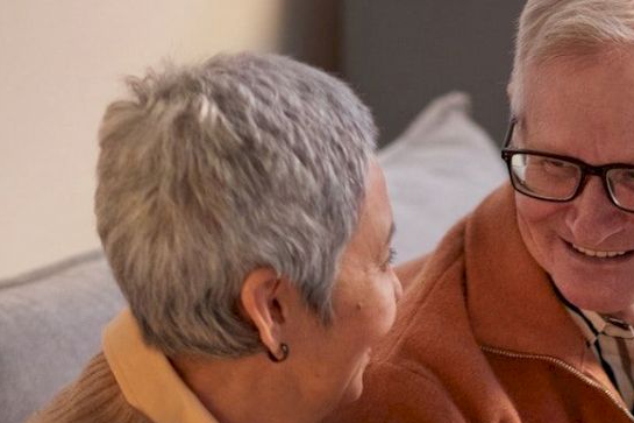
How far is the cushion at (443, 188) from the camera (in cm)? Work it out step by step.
Endpoints: (393, 258), (500, 156)
Actual size ≈ 14.1 cm
Size in pixels = √((500 - 393)² + (258 - 156)²) = 148 px
Focal length ≈ 3950 px
Distance from the camera = focal length × actual size / size in pixels = 3950 × 14.1 / 148 = 376.3 cm
